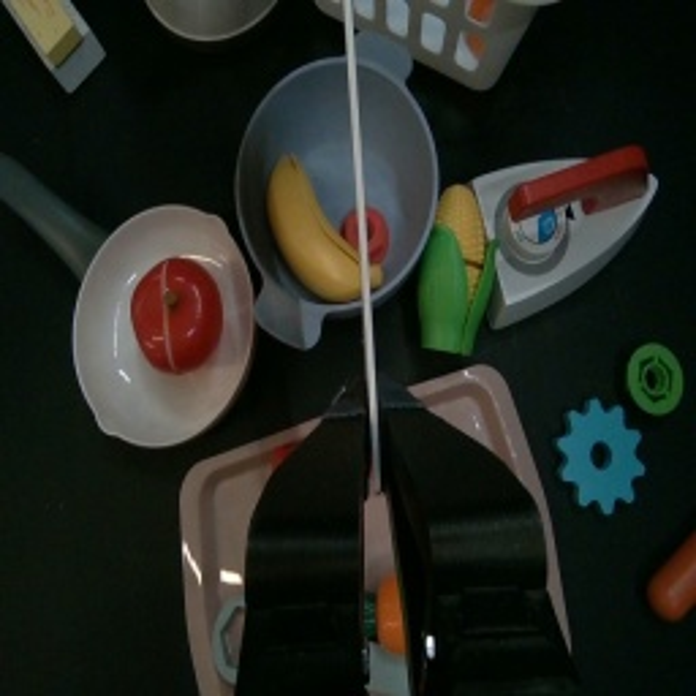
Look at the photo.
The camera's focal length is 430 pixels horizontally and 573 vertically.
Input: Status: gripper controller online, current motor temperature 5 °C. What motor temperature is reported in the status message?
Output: 5 °C
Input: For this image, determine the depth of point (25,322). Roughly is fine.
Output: 312 mm or so.
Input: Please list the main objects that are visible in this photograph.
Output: Banana, apple, corn, bowl, pan, toy iron, gear, tray, basket, gripper
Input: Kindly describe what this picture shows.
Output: The picture shows a black gripper above a dark surface on which toy food, cookware and other colourful playthings are arranged.
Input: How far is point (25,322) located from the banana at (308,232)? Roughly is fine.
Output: roughly 219 mm
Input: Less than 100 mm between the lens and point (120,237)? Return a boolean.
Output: False
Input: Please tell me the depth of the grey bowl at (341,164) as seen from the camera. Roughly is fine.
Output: Roughly 312 mm from the viewpoint.
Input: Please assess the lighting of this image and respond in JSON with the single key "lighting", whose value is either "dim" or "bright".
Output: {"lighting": "dim"}
